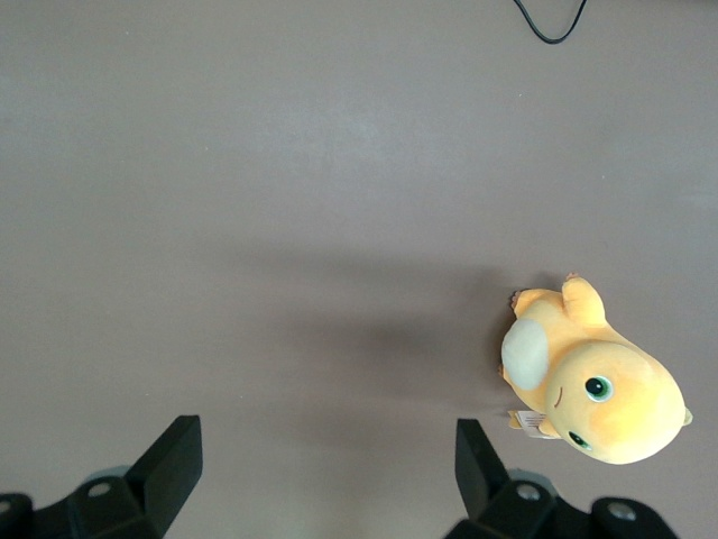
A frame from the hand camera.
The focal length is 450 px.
[request] Guess how far the spot at (519, 350) is from the lens. [cm] A rough figure will do. Return JSON.
[reply] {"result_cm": 53}
[request] Along the viewing direction, how far away is the spot at (384, 495)? [cm] A rough figure will do. Return JSON.
[reply] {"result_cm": 65}
[request] From the camera's point of view, is the spot at (364, 425) more than 33 centimetres away? Return JSON.
[reply] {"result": true}
[request] Checking: how far is the spot at (636, 309) from my camera right now? [cm] A rough figure will do. Return JSON.
[reply] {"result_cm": 60}
[request] How far from the camera would you say the spot at (620, 229) is? [cm] A rough figure will do. Return JSON.
[reply] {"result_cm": 58}
[request] Estimate the camera's range to the spot at (544, 334). [cm] A rough figure will do. Return JSON.
[reply] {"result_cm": 51}
